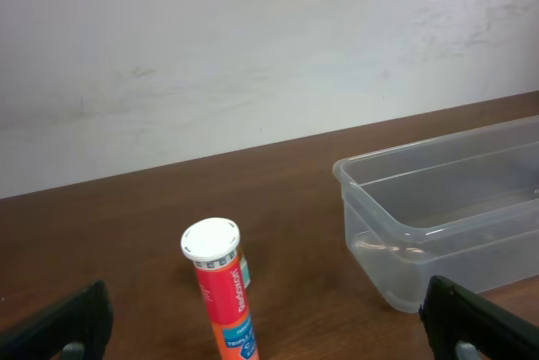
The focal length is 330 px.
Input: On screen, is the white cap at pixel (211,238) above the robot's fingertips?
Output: Yes.
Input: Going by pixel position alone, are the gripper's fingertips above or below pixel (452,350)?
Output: The gripper's fingertips appear above pixel (452,350) in the image.
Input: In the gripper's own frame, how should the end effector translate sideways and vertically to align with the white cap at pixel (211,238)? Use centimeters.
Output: The gripper should go 3.3 cm left and 3.8 cm down.
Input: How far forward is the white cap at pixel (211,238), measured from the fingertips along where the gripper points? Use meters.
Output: 0.079 m in the pointing direction.
